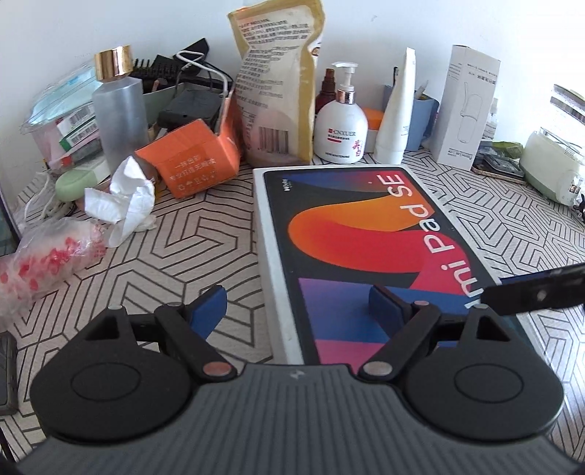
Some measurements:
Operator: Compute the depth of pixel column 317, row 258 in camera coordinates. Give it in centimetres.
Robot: 18.6 cm
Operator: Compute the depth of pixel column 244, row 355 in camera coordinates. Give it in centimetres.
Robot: 16.8 cm
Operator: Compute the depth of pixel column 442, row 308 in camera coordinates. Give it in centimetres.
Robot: 15.7 cm
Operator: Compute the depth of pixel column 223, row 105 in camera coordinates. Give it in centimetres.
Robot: 24.5 cm
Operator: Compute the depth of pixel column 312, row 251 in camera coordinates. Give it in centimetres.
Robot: 19.2 cm
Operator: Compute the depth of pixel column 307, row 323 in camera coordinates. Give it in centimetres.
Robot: 14.8 cm
